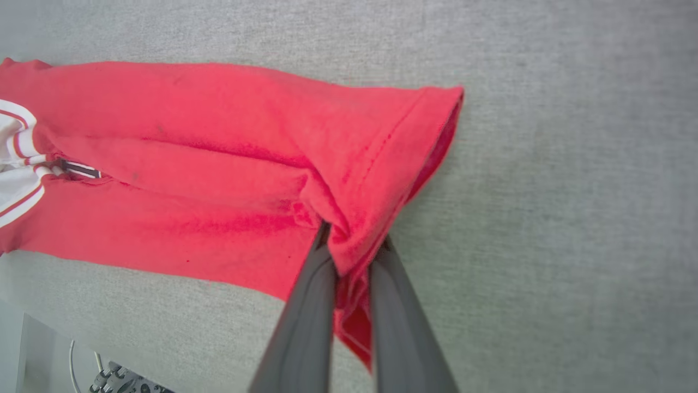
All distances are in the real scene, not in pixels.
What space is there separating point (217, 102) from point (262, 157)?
0.043 m

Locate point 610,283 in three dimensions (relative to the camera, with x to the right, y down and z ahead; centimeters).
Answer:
(11.1, 3.8, 10.7)

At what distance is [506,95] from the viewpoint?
0.122 metres

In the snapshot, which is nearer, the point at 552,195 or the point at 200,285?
the point at 552,195

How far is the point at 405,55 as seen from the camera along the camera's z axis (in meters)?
0.136

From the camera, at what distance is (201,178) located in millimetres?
155

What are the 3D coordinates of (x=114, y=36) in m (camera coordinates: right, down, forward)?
(-0.193, -0.129, 0.211)

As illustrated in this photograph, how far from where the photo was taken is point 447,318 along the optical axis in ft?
0.414

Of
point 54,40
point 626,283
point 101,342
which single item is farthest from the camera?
point 54,40

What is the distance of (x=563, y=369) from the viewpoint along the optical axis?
0.111m

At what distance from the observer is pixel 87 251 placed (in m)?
0.201

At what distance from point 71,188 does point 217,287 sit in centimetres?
15.6

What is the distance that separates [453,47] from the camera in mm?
130

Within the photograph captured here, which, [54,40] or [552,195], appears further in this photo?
[54,40]

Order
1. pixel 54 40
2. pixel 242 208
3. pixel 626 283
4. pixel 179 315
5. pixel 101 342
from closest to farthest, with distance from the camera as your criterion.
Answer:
pixel 626 283 → pixel 242 208 → pixel 179 315 → pixel 101 342 → pixel 54 40

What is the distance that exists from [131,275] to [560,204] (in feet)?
0.890

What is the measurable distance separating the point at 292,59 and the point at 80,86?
0.176 meters

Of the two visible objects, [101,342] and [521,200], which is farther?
[101,342]

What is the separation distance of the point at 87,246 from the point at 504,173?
0.290 metres

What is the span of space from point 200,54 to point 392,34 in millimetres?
129

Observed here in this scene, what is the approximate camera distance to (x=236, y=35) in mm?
169

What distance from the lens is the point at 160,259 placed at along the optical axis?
7.02 inches

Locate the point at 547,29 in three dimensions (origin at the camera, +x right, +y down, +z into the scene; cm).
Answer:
(9.3, -7.6, 12.0)
